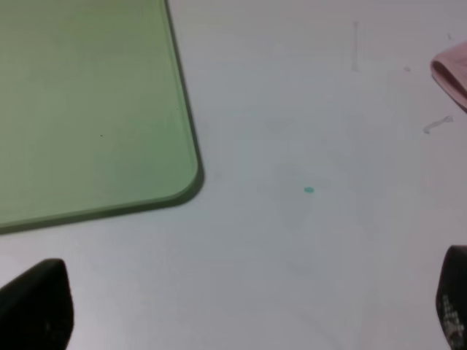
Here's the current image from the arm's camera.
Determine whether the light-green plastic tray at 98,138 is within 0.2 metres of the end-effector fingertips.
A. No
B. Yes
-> A
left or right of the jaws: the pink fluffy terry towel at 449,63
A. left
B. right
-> B
